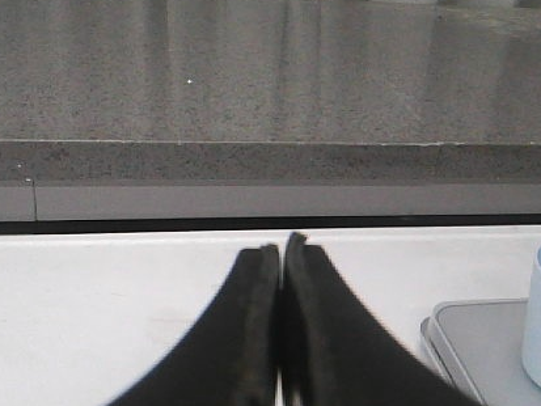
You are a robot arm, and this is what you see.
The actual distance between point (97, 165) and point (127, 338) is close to 6.2 inches.
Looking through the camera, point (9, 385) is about 17.6 inches away.
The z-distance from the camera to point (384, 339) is 3.4 inches.
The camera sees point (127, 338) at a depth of 19.4 inches.
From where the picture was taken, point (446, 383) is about 3.0 inches away.
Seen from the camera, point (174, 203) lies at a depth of 24.0 inches.
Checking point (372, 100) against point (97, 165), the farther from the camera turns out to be point (372, 100).
